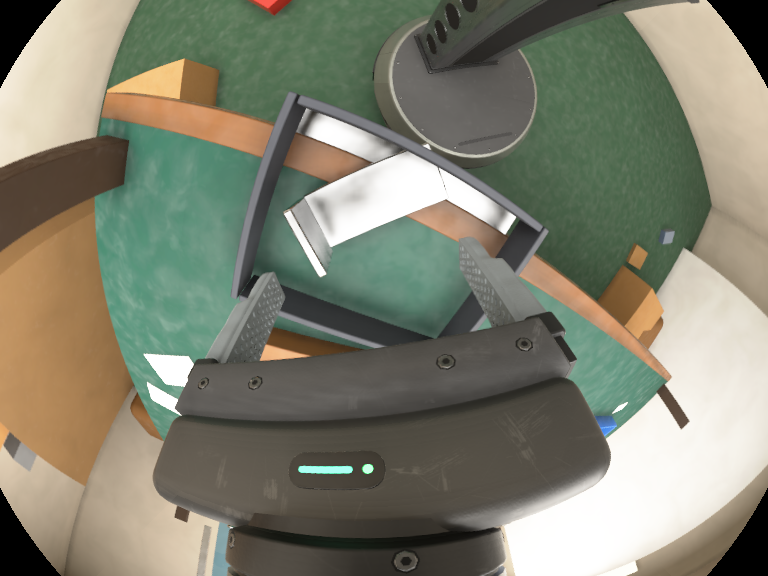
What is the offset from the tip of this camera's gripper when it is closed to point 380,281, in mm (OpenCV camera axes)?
(6, 4, 147)

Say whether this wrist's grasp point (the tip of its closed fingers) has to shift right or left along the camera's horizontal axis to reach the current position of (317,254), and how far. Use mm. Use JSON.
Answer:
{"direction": "left", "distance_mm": 41}

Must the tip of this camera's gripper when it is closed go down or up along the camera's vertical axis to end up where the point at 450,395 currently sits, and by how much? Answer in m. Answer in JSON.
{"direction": "down", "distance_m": 0.034}

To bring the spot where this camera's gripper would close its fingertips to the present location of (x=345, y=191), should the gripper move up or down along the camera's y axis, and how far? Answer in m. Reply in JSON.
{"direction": "up", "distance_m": 0.079}

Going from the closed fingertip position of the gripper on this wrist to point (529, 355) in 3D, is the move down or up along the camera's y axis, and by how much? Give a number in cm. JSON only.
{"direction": "down", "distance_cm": 2.8}

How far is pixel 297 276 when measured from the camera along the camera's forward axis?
0.947 feet

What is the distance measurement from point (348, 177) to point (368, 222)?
4.8 cm

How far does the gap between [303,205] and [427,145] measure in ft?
0.410

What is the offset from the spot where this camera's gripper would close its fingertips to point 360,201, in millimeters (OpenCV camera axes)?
(-12, -71, 85)

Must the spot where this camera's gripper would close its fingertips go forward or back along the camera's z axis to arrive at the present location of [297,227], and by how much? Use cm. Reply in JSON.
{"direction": "forward", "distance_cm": 2.9}

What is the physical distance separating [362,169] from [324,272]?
0.102m

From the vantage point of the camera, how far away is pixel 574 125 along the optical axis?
2.663ft

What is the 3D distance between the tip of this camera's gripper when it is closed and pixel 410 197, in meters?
0.120

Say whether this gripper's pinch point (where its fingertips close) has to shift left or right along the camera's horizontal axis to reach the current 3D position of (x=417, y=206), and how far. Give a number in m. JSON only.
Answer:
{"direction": "right", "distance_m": 0.043}

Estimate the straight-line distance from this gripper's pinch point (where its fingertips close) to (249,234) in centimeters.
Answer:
12.5

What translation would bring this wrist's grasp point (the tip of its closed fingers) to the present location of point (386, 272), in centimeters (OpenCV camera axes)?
(1.3, -0.6, 14.1)

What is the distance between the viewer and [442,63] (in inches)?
19.17

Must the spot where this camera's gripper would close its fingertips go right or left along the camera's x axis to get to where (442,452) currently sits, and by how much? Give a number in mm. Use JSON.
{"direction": "right", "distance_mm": 21}

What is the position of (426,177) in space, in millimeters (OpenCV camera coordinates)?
(40, -105, 230)

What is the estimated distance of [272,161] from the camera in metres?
0.178
